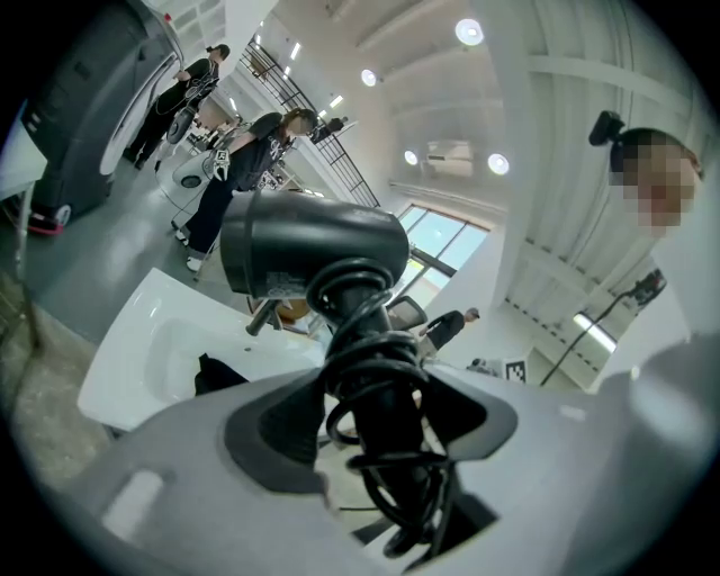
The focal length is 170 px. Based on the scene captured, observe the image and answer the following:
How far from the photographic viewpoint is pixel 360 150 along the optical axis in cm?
523.7

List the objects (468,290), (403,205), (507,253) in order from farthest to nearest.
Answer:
(403,205)
(468,290)
(507,253)

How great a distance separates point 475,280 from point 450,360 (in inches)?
79.63

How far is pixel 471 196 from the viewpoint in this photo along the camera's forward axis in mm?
4458

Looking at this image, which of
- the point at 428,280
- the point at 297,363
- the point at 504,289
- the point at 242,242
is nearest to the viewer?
the point at 242,242

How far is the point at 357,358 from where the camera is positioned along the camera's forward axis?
9.4 cm

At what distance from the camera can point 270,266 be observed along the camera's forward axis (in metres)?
0.11

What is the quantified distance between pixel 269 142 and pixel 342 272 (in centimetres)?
149.5

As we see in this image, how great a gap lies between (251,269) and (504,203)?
593.3cm

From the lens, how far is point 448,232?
5.15 meters

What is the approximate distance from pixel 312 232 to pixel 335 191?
652.0 centimetres

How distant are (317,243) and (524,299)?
4.12 m

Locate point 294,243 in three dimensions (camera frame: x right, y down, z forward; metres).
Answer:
(-0.051, -0.030, 0.109)

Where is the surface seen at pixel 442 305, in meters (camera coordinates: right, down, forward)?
(1.815, 0.463, 3.954)

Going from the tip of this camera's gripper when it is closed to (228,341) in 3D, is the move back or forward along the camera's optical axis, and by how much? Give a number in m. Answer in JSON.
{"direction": "forward", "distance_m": 0.317}

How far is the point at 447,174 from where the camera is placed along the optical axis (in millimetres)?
4916

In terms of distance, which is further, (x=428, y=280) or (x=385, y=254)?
(x=428, y=280)

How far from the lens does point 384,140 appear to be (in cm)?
523.9

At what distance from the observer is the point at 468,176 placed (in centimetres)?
431.3

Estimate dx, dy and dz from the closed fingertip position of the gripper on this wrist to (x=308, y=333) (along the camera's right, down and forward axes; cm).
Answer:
(-34.6, 21.4, 80.5)

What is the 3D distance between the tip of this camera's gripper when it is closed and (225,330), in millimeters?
545

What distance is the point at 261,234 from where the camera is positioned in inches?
4.06

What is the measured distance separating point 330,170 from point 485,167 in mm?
4832

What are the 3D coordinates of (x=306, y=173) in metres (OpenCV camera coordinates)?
(-2.177, -3.978, 5.145)

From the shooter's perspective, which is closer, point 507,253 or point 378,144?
point 507,253

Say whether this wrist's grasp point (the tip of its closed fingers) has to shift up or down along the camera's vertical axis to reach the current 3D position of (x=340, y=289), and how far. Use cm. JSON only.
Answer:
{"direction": "up", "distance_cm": 5.1}
